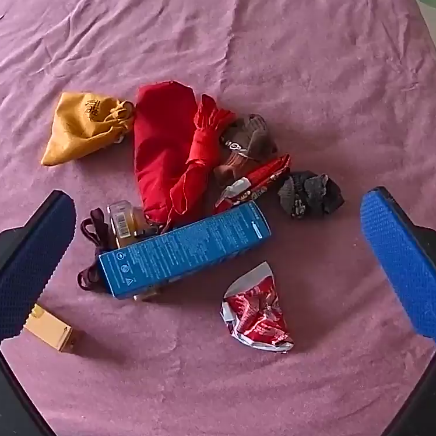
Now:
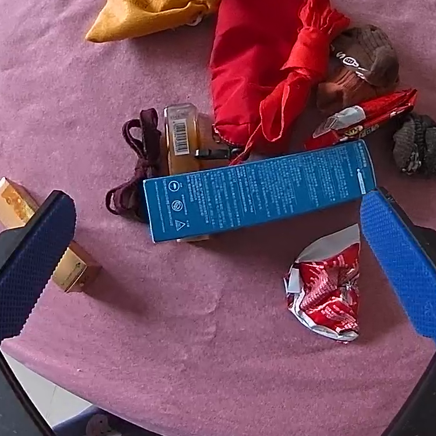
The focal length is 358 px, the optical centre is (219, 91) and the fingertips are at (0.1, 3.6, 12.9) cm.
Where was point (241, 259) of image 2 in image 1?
[186, 306]
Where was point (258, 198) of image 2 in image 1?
[180, 254]
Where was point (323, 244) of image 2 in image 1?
[242, 282]
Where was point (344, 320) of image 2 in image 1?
[275, 334]
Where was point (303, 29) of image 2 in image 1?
[197, 130]
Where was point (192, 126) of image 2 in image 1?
[130, 217]
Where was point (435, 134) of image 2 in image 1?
[311, 183]
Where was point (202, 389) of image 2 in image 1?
[182, 412]
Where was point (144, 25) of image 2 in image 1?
[83, 148]
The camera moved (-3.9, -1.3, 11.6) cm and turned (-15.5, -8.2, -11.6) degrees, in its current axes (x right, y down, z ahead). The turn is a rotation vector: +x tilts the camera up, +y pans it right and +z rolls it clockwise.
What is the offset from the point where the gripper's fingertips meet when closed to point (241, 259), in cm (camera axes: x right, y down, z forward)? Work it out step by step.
In image 1: (186, 306)
Lens distortion: too large to triangulate
Estimated depth ≈ 27.9 cm
Right of the camera ≈ 1.9 cm
Down from the camera ≈ 14.3 cm
From the fingertips = (right, down, depth) - fingertips = (1.9, 14.3, 27.9) - (0.1, 3.6, 12.9) = (1.8, 10.7, 15.0) cm
Between the fingers? no
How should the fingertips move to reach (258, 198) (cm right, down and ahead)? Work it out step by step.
In image 1: (180, 254)
Lens distortion: too large to triangulate
Estimated depth ≈ 24.4 cm
Right of the camera ≈ 2.8 cm
Down from the camera ≈ 7.6 cm
From the fingertips = (right, down, depth) - fingertips = (2.8, 7.6, 24.4) - (0.1, 3.6, 12.9) = (2.7, 4.0, 11.5) cm
Between the fingers? no
